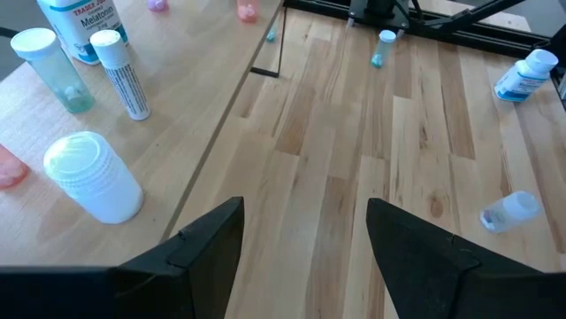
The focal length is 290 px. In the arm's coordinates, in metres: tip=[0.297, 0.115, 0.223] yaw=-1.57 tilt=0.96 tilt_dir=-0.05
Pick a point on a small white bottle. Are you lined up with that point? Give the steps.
Small white bottle: pixel (109, 45)
Where the gripper would land if lowered vertically: (278, 307)
Error right in the image ≈ -0.122 m
Error up in the image ≈ 0.116 m
Image right, in the arm's axes = (cos(yaw), sin(yaw)) = (cos(-1.57), sin(-1.57)) = (0.001, -1.000)
Image up, in the arm's axes = (-sin(yaw), cos(yaw)) = (1.000, 0.001)
Move = error right · image right + error up · image up = -0.122 · (0.001, -1.000) + 0.116 · (1.000, 0.001) = (0.116, 0.122) m
New position = tip + move = (0.297, 0.115) + (0.116, 0.122) = (0.413, 0.237) m
Length of the move = √(0.116² + 0.122²) = 0.168 m
Lined up (within 0.02 m)? 0.168 ≥ 0.02, so no
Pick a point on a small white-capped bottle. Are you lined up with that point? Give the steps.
Small white-capped bottle: pixel (85, 167)
Where the gripper would land if lowered vertically: (278, 307)
Error right in the image ≈ -0.113 m
Error up in the image ≈ 0.034 m
Image right, in the arm's axes = (cos(yaw), sin(yaw)) = (cos(-1.57), sin(-1.57)) = (0.001, -1.000)
Image up, in the arm's axes = (-sin(yaw), cos(yaw)) = (1.000, 0.001)
Move = error right · image right + error up · image up = -0.113 · (0.001, -1.000) + 0.034 · (1.000, 0.001) = (0.034, 0.113) m
New position = tip + move = (0.297, 0.115) + (0.034, 0.113) = (0.331, 0.228) m
Length of the move = √(0.034² + 0.113²) = 0.118 m
Lined up (within 0.02 m)? 0.118 ≥ 0.02, so no
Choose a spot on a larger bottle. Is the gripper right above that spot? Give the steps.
Larger bottle: pixel (77, 17)
Where the gripper would land if lowered vertically: (278, 307)
Error right in the image ≈ -0.182 m
Error up in the image ≈ 0.185 m
Image right, in the arm's axes = (cos(yaw), sin(yaw)) = (cos(-1.57), sin(-1.57)) = (0.001, -1.000)
Image up, in the arm's axes = (-sin(yaw), cos(yaw)) = (1.000, 0.001)
Move = error right · image right + error up · image up = -0.182 · (0.001, -1.000) + 0.185 · (1.000, 0.001) = (0.185, 0.182) m
New position = tip + move = (0.297, 0.115) + (0.185, 0.182) = (0.482, 0.297) m
Length of the move = √(0.185² + 0.182²) = 0.260 m
Lined up (within 0.02 m)? 0.260 ≥ 0.02, so no
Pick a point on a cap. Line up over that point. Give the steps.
Cap: pixel (34, 43)
Where the gripper would land if lowered vertically: (278, 307)
Error right in the image ≈ -0.180 m
Error up in the image ≈ 0.127 m
Image right, in the arm's axes = (cos(yaw), sin(yaw)) = (cos(-1.57), sin(-1.57)) = (0.001, -1.000)
Image up, in the arm's axes = (-sin(yaw), cos(yaw)) = (1.000, 0.001)
Move = error right · image right + error up · image up = -0.180 · (0.001, -1.000) + 0.127 · (1.000, 0.001) = (0.127, 0.180) m
New position = tip + move = (0.297, 0.115) + (0.127, 0.180) = (0.424, 0.295) m
Length of the move = √(0.127² + 0.180²) = 0.220 m
Lined up already (within 0.02 m)? 0.220 ≥ 0.02, so no
